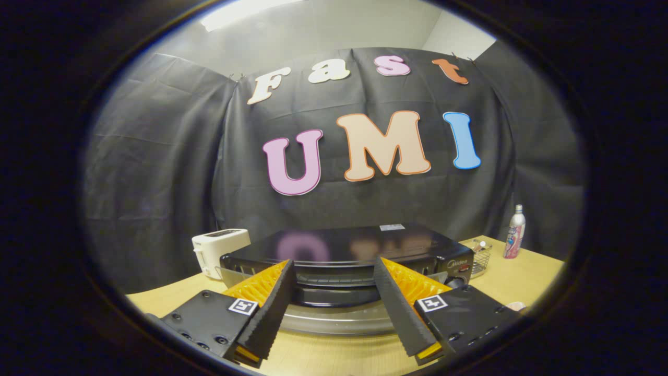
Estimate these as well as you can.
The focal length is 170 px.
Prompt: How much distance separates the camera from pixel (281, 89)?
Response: 77.7 cm.

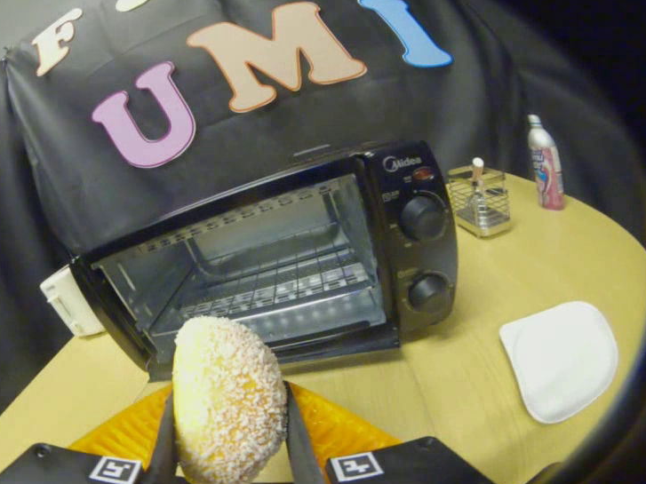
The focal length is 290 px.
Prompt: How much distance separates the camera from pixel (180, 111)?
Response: 60.4 cm.

